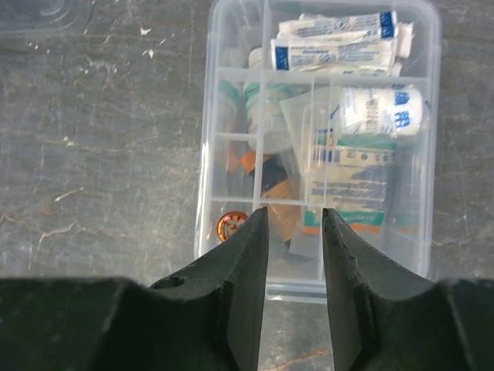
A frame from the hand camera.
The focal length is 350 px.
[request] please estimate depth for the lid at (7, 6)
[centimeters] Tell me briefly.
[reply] Roughly 37.8 centimeters from the viewpoint.
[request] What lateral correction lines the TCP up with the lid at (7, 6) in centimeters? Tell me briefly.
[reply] For the lid at (7, 6): 31.2 centimeters to the left.
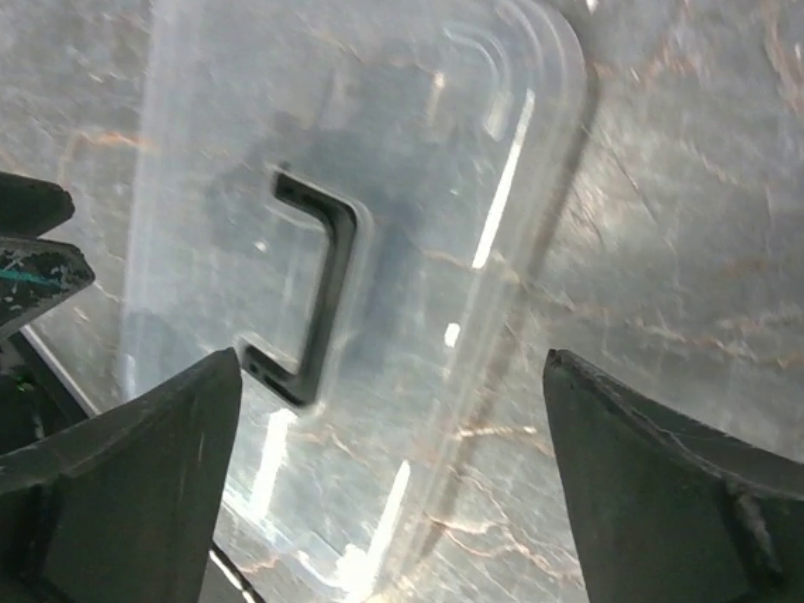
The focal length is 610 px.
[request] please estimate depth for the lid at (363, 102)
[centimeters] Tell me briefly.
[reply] Roughly 21.0 centimeters from the viewpoint.
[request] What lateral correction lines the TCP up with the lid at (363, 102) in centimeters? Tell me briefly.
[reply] For the lid at (363, 102): 1.0 centimeters to the left.
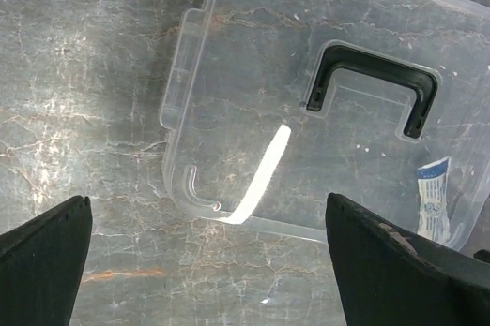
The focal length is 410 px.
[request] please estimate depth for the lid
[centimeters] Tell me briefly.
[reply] Roughly 23.8 centimeters from the viewpoint.
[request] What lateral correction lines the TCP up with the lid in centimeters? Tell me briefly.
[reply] For the lid: 8.5 centimeters to the right.
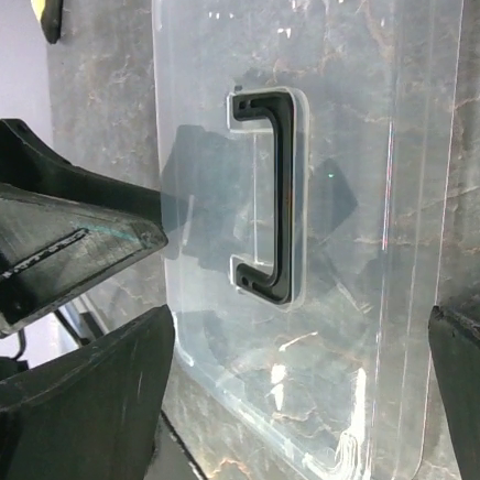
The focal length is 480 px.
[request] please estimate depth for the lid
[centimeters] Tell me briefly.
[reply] Roughly 18.7 centimeters from the viewpoint.
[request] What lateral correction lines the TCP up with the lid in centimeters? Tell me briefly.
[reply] For the lid: 0.2 centimeters to the right.
